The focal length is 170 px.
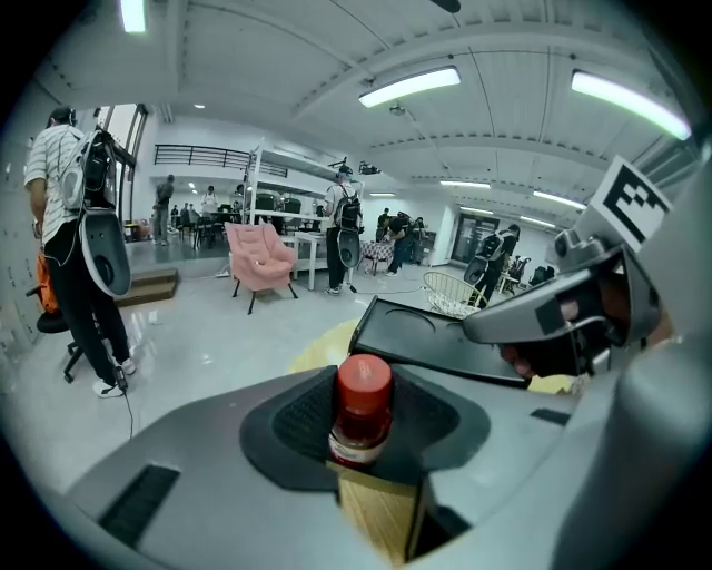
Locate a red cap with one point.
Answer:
(365, 390)

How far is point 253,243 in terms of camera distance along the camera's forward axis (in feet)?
5.910

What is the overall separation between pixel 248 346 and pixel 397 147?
405.3cm

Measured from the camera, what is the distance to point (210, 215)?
120.50 inches

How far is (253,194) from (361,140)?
8.849 feet

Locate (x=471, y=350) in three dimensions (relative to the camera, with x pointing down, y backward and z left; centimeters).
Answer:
(9.3, -19.9, -15.6)

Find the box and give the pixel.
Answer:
(433, 334)

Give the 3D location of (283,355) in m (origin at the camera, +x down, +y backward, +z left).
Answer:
(0.540, -1.130, 0.562)

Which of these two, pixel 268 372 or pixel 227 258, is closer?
pixel 268 372

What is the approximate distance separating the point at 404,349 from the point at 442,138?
3648 mm

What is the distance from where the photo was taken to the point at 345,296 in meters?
2.270

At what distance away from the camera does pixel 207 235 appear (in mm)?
2940

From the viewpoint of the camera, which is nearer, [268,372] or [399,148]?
[268,372]

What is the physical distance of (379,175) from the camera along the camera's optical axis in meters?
5.047

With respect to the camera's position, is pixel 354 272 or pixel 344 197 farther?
pixel 354 272

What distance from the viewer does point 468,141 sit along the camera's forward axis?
199.9 centimetres

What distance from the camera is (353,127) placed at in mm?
2508

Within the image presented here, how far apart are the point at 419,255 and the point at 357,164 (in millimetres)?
3338

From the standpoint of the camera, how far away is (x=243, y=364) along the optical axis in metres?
0.961
